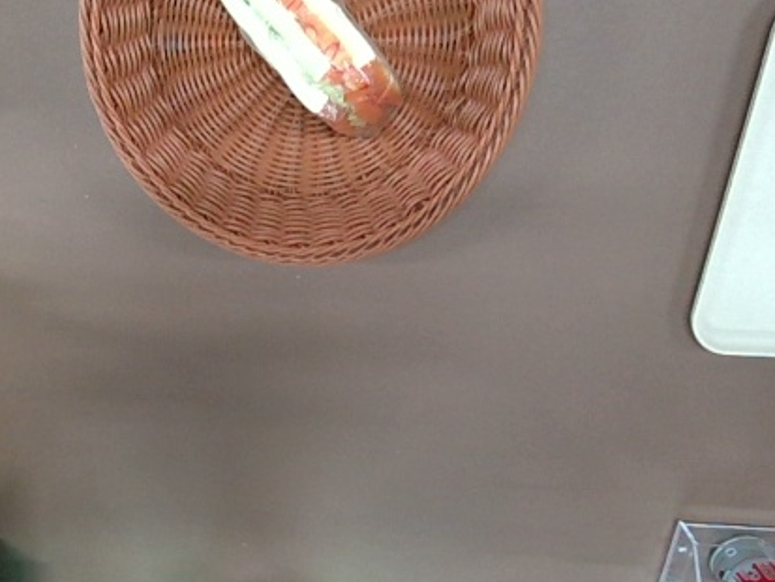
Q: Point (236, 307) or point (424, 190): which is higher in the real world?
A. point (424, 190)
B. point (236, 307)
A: A
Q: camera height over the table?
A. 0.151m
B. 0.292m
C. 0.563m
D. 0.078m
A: C
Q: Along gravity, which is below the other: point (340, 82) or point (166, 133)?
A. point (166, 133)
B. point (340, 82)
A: A
